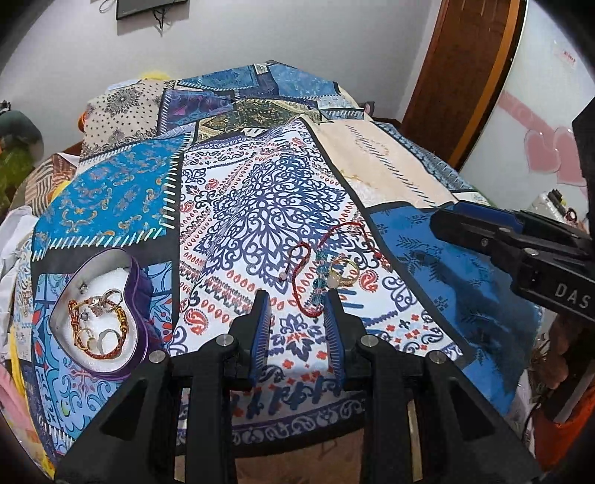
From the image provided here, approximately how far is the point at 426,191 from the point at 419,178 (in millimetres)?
35

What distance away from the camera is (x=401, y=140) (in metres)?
0.34

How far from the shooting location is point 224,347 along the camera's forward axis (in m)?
0.07

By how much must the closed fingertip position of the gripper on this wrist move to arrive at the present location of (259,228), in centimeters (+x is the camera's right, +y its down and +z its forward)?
(-2.6, -4.3, 2.3)

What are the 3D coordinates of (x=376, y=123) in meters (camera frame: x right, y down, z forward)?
(0.150, -0.225, 0.383)

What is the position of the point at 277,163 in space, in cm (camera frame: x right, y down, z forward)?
(-1.9, -7.0, 20.3)

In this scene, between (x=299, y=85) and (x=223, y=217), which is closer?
(x=223, y=217)

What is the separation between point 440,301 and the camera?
11.8cm

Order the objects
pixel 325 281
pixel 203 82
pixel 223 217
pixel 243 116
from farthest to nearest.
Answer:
pixel 203 82
pixel 243 116
pixel 223 217
pixel 325 281

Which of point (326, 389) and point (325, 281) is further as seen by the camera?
point (325, 281)

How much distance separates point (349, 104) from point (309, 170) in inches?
19.84

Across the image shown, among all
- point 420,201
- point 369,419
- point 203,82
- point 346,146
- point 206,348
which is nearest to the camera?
point 369,419

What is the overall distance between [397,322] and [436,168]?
0.956 ft

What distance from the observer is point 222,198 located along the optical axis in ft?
0.71

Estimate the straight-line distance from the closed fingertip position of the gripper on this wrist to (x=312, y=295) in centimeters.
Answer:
0.9

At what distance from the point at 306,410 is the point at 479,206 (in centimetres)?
17.3

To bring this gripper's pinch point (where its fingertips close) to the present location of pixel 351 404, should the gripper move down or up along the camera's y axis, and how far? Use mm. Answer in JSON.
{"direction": "down", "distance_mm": 38}

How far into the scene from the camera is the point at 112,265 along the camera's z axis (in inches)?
5.45

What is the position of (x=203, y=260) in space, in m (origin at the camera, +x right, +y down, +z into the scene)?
(-0.076, 0.016, 0.171)

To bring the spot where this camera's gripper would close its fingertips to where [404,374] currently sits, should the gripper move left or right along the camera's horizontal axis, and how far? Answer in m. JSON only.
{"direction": "right", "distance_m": 0.035}

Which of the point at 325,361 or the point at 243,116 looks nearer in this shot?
the point at 325,361

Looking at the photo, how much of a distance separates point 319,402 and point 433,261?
0.12m

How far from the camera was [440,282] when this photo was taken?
0.13m

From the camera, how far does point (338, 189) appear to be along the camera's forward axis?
0.644 feet

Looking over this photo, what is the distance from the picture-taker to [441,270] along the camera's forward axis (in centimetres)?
13.7

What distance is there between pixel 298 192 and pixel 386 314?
0.366 ft

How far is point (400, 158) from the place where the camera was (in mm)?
295
